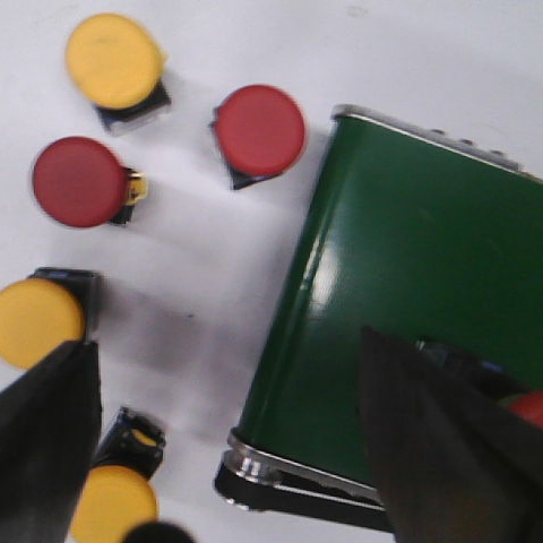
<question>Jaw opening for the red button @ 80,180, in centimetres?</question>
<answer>It measures about 3.7 centimetres.</answer>
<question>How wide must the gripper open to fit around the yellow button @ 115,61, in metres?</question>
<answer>roughly 0.038 metres</answer>
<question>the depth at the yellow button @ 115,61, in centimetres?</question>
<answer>The depth is 22.5 centimetres.</answer>
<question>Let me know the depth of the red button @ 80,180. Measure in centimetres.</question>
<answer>About 22.6 centimetres from the camera.</answer>
